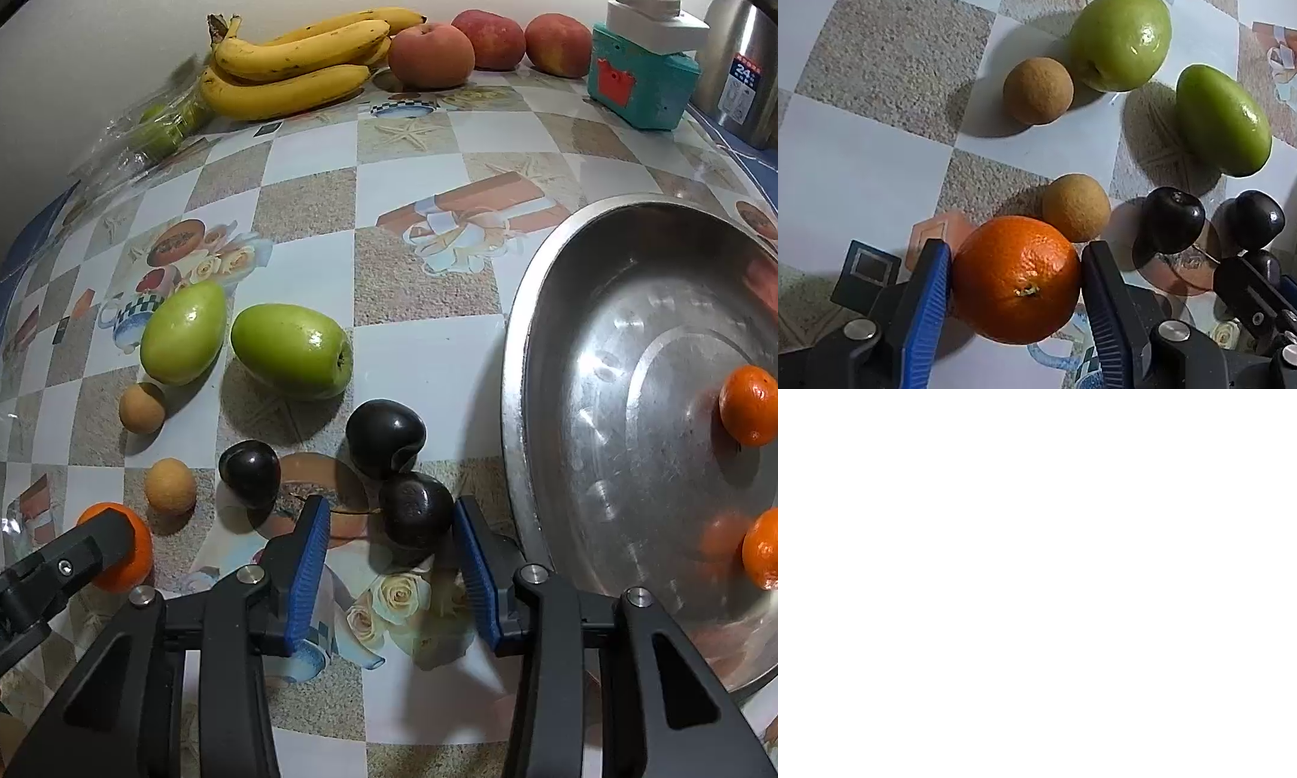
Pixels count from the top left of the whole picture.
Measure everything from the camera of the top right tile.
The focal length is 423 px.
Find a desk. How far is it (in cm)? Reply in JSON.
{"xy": [840, 39], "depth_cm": 15.6}
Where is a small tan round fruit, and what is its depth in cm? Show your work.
Position in the image: (1076, 208)
Endpoints: (1048, 184), (1104, 227)
Span in pixels = sqrt((1104 - 1048)^2 + (227 - 184)^2) = 71 px
Real span: about 2.6 cm
Distance from the camera = focal length * real span / span in pixels = 423 * 2.6 / 71 = 15.5 cm
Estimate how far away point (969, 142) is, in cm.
16.2
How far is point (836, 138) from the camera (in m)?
0.148
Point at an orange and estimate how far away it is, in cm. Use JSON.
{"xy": [1016, 279], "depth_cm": 11.0}
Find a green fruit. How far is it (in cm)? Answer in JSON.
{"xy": [1119, 39], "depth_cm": 15.0}
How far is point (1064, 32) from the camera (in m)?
0.183
